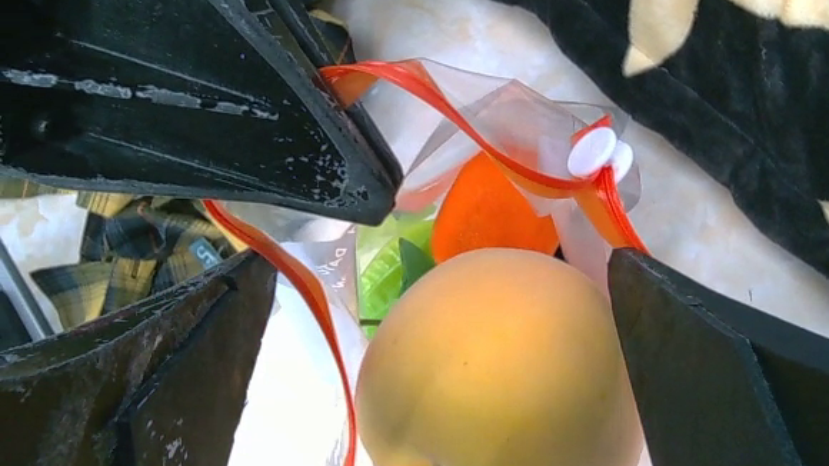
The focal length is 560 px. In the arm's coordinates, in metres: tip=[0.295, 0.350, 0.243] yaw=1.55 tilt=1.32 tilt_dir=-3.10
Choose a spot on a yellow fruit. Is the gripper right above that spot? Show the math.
Yellow fruit: at (493, 382)
Going straight down, the gripper lands at: (527, 366)
Offset right in the picture ≈ 0.015 m (measured in the arm's xy plane; from this camera angle, the point appears left of the landing spot)
Offset up in the picture ≈ -0.033 m
Picture right, in the arm's axes = (cos(yaw), sin(yaw)) = (cos(1.55), sin(1.55)) = (0.021, 1.000)
Picture up, in the arm's axes = (-sin(yaw), cos(yaw)) = (-1.000, 0.021)
Move = offset right · picture right + offset up · picture up = 0.015 · (0.021, 1.000) + (-0.033) · (-1.000, 0.021) = (0.033, 0.014) m
Goal = tip + move = (0.295, 0.350) + (0.033, 0.014) = (0.328, 0.364) m
Distance to move = √(0.033² + 0.014²) = 0.036 m
Lined up (within 0.02 m)? 0.036 ≥ 0.02, so no
